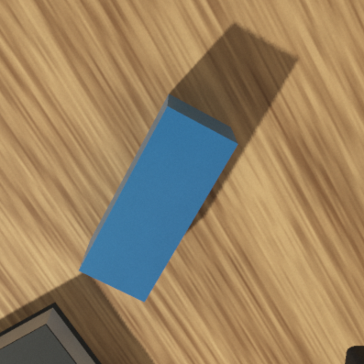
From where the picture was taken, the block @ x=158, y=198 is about 20.3 cm away.
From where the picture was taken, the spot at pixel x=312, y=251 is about 24.2 cm away.
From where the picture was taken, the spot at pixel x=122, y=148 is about 22.7 cm away.
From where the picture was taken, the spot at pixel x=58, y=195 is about 23.3 cm away.
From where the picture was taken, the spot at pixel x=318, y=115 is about 22.3 cm away.
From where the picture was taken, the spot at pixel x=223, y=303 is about 24.9 cm away.
